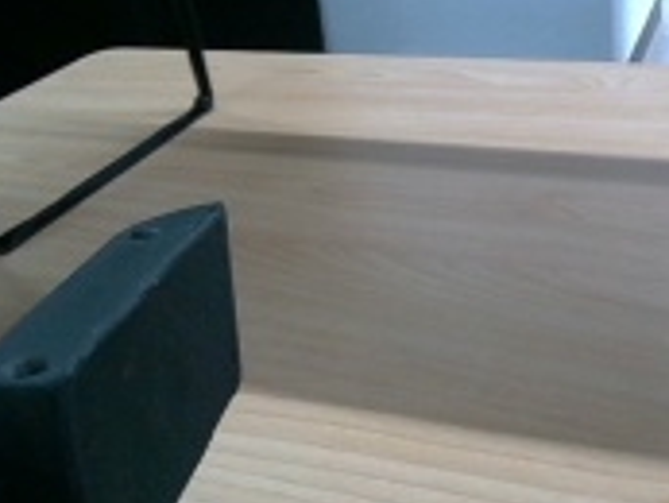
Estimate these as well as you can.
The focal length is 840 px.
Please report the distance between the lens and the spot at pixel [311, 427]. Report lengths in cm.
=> 28.6 cm
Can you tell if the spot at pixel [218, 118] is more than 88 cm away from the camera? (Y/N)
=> N
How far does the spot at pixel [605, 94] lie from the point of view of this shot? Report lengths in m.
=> 0.490 m
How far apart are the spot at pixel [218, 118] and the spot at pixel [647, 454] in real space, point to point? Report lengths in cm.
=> 38.1 cm
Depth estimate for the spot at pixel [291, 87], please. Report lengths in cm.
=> 58.4 cm
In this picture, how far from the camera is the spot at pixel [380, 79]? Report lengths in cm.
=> 57.4 cm
